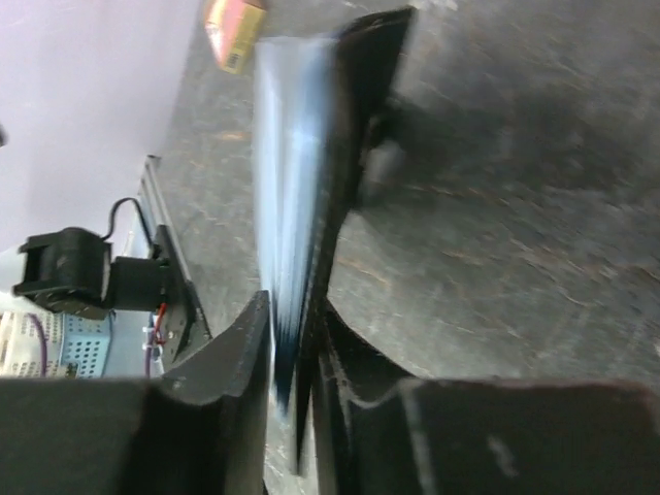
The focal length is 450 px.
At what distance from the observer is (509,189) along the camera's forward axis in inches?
6.86

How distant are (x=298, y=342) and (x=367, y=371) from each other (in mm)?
22

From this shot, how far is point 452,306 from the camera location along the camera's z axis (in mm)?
189

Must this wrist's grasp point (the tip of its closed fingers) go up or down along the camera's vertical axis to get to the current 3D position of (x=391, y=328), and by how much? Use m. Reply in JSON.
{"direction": "down", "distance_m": 0.022}

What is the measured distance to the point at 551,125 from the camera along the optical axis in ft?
0.538

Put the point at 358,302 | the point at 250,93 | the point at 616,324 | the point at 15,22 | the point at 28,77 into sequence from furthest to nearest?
the point at 28,77 > the point at 15,22 > the point at 250,93 > the point at 358,302 > the point at 616,324

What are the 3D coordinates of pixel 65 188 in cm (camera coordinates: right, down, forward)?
(-43.5, -9.7, 69.6)

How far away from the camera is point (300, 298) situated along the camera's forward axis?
97 mm

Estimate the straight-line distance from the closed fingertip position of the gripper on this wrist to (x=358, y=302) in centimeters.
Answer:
9.6

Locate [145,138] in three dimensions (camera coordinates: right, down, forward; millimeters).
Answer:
(-306, -180, 715)

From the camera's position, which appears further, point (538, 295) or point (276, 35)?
point (276, 35)

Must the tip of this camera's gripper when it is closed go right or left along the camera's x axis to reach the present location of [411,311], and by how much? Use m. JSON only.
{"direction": "right", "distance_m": 0.051}

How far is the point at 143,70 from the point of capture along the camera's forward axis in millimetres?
658

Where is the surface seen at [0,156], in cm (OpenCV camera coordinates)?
(-49.4, -13.7, 62.5)

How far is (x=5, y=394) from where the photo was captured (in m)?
0.032

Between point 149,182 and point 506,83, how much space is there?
2.079 feet

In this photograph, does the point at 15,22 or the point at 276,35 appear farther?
the point at 15,22

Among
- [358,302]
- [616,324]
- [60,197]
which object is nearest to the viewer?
[616,324]

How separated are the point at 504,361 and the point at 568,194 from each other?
0.205ft

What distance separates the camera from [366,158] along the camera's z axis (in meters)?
0.248

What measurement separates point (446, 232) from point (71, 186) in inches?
27.43

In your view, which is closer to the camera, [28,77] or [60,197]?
[28,77]

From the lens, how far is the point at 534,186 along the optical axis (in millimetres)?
166

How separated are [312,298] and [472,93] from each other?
138mm

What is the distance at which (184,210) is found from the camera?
0.526 m

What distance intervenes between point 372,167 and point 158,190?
49.2 cm

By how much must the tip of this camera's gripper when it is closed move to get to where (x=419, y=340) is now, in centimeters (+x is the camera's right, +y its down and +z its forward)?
(5.3, 2.4, 5.3)
